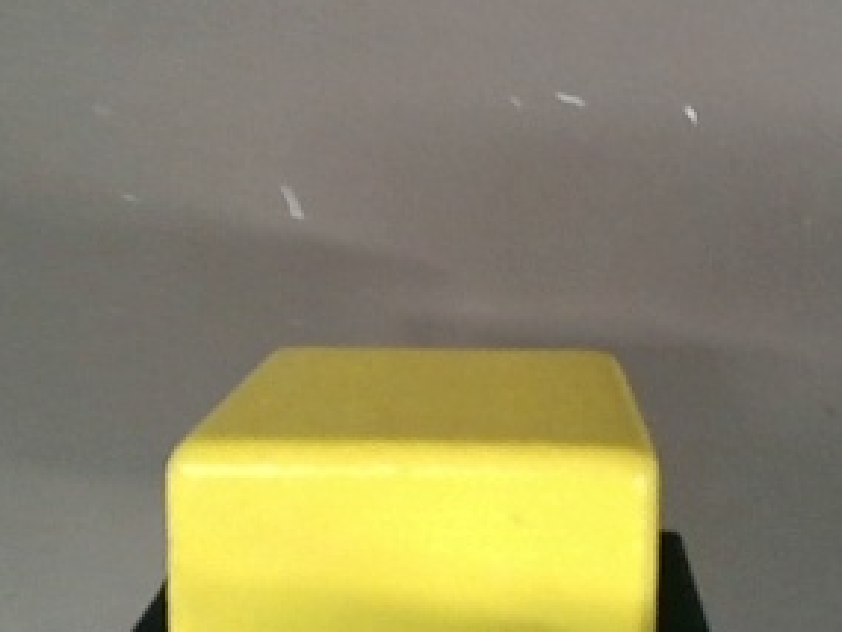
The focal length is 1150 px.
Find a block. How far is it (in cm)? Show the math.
Location: (412, 536)
Endpoints: (169, 615), (651, 615)
Size in the image = 651 − 169 = 482 px
Physical size ≈ 4.9 cm
Distance from the camera = focal length × physical size / size in the image = 1150 × 4.9 / 482 = 11.7 cm
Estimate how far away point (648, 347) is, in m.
0.216
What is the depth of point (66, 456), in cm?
22.6
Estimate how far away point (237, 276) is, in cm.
21.5
